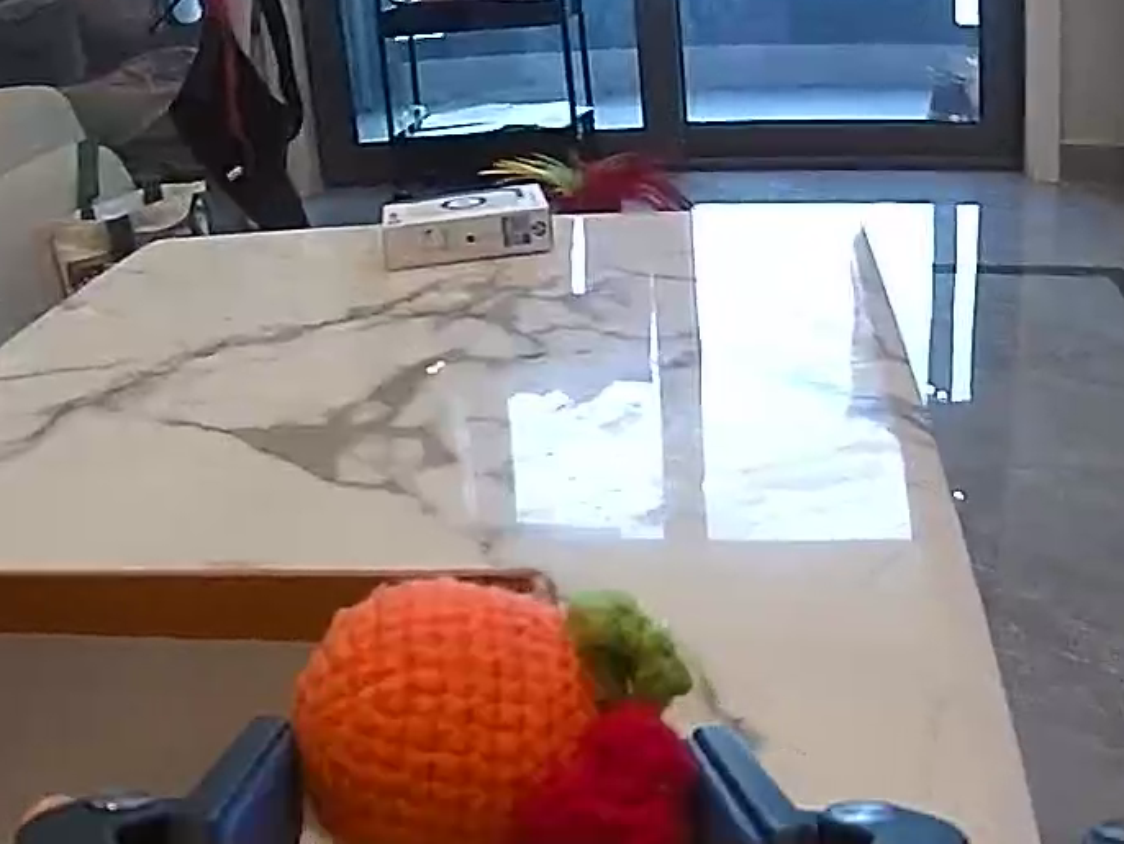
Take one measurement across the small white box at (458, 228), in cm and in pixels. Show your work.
True size ≈ 12.0 cm
Edge pixels: (380, 238), (554, 216)
Size in pixels = √((554 - 380)² + (238 - 216)²) = 175 px
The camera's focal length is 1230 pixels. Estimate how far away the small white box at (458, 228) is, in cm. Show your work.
Distance from the camera = focal length × true size / size in pixels = 1230 × 12.0 / 175 = 84.3 cm
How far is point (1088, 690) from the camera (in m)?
0.96
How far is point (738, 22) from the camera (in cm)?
267.0
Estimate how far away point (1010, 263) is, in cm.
197.6
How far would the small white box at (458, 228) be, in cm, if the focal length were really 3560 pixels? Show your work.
Distance from the camera = focal length × true size / size in pixels = 3560 × 12.0 / 175 = 244.1 cm
